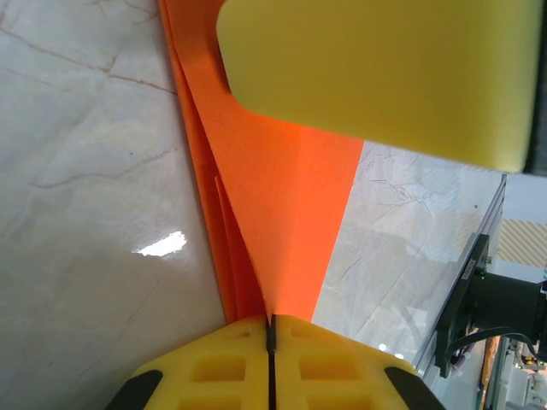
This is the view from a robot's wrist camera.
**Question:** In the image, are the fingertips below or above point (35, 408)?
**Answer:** Above

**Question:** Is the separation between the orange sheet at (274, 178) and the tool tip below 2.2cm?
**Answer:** No

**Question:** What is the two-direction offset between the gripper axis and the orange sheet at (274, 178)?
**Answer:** 0.1cm to the right and 3.9cm up

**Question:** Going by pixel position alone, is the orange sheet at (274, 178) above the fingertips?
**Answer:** Yes

